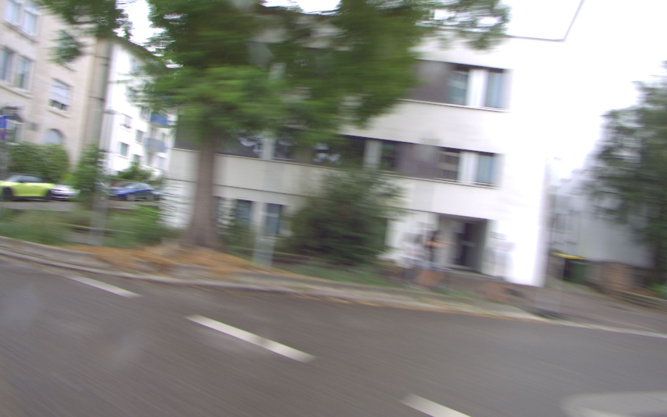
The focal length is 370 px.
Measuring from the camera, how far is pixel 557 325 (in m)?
8.26

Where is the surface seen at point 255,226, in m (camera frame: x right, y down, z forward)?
(-3.31, 0.75, 15.82)

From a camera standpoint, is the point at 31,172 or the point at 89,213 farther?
the point at 31,172

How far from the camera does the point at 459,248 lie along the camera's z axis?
22746mm

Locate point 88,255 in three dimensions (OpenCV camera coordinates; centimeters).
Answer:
(-467, 87, 717)

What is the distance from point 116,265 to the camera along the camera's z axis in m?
7.00

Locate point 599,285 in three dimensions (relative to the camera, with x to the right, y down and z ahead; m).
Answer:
(11.91, 3.33, 16.59)

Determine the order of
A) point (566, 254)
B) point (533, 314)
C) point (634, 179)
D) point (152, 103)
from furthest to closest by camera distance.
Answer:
point (566, 254) → point (634, 179) → point (533, 314) → point (152, 103)

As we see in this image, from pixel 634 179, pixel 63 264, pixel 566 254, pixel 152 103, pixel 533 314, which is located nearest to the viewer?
pixel 63 264

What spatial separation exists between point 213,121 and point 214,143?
1.34 metres

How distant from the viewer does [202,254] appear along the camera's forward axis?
7369 millimetres

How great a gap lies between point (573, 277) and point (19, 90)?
35.7m

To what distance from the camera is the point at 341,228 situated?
11862 millimetres

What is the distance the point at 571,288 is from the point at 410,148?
32.9ft

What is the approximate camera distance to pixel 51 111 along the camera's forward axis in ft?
96.2

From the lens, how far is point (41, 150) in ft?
82.4

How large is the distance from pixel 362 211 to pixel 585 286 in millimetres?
13654

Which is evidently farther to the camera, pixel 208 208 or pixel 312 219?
pixel 312 219

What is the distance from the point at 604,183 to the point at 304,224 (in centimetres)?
1379

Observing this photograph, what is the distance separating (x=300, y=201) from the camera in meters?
14.1

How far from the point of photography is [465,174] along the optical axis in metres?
15.8

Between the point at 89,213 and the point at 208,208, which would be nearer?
the point at 208,208

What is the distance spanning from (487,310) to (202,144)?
22.6 feet
